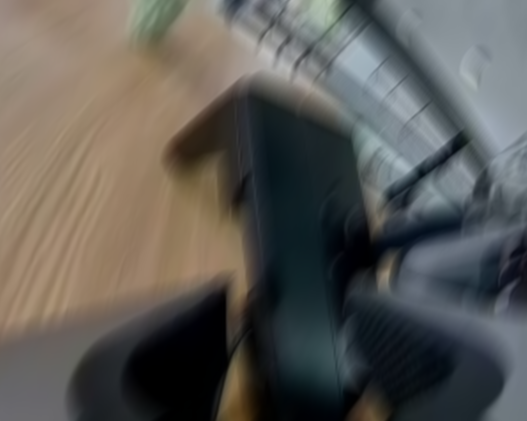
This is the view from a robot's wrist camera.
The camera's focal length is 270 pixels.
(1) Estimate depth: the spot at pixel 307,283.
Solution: about 0.128 m
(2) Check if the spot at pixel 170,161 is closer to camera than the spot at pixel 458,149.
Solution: yes
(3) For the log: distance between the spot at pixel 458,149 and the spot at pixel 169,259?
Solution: about 1.210 m
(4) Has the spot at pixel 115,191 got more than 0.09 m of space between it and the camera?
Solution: yes
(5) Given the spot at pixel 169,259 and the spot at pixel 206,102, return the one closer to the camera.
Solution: the spot at pixel 169,259
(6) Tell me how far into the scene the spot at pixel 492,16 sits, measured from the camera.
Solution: about 2.835 m
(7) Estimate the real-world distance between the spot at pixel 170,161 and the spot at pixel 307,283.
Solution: about 0.134 m
